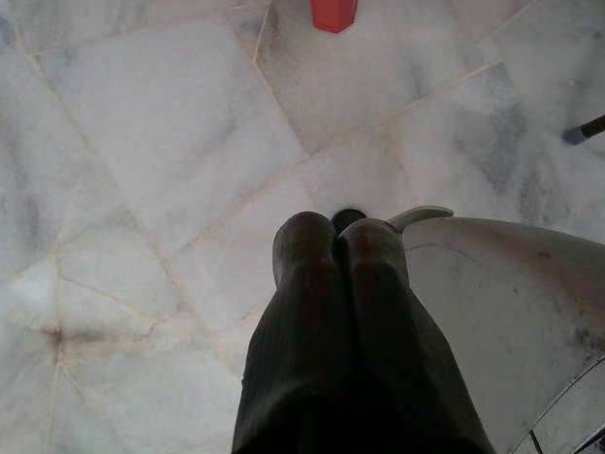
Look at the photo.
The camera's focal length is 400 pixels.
camera to the point at <172, 407> distance pls
=> About 65.6cm
Can you estimate how far the point at <227, 363> is from the point at <317, 130>?
=> About 40.0cm
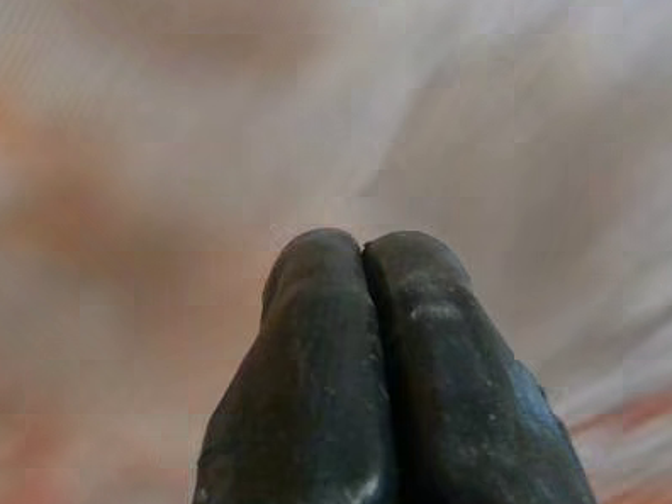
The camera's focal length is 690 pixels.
camera to the point at <608, 275> distance pls
=> About 20.8cm
Can you estimate how far the point at <560, 92> is from the point at <167, 48>?
=> About 8.8cm
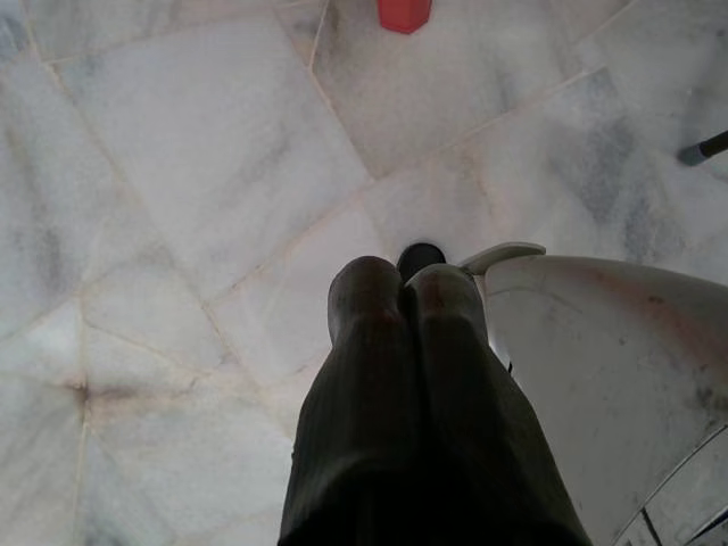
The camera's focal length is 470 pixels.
camera to the point at <145, 60> distance pls
=> About 59.7cm
Can you estimate how far the point at <9, 291> is from the point at <145, 60>?
=> About 36.7cm
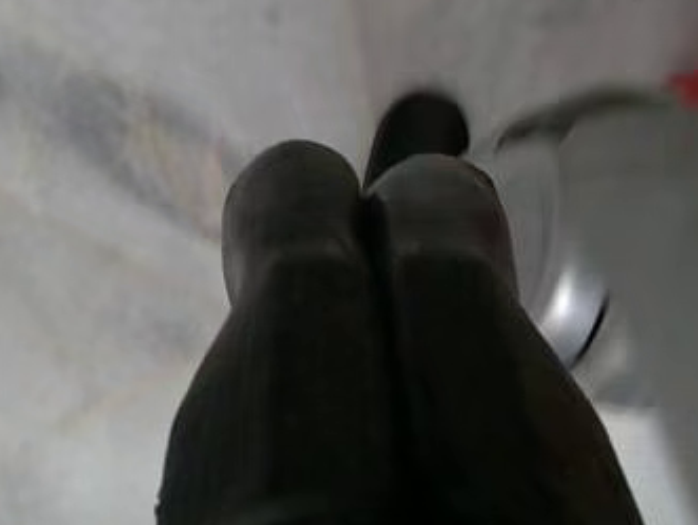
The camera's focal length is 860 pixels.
camera to the point at <226, 66> distance pls
=> About 59.4cm
Can you estimate how far the point at <363, 125> is from the point at <26, 277>?
=> About 27.0cm
